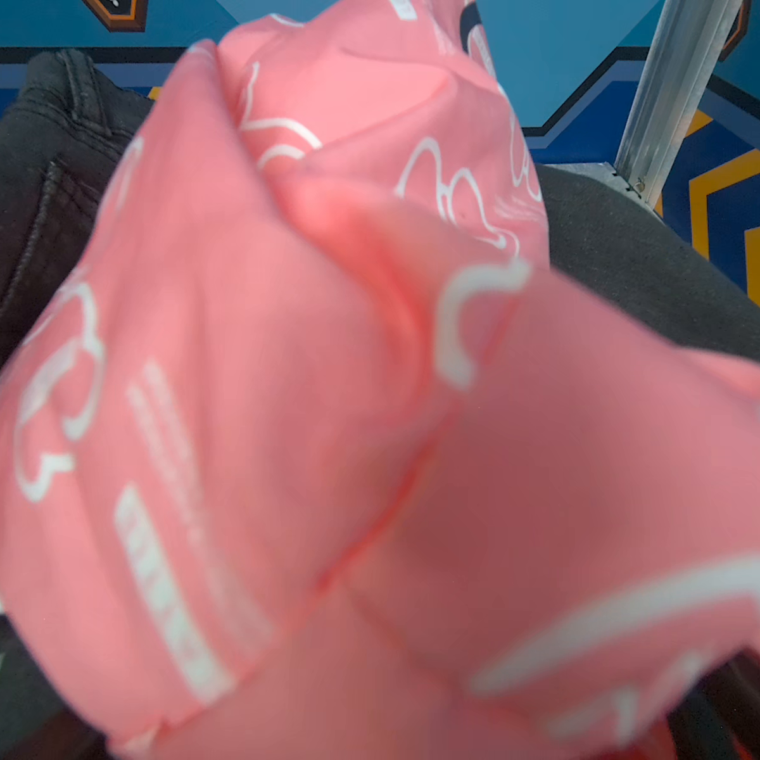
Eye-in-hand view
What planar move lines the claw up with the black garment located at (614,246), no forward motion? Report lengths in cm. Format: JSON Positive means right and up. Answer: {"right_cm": 8.7, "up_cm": 4.6}
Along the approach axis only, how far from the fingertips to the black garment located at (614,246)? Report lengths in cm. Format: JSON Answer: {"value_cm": 14.0}
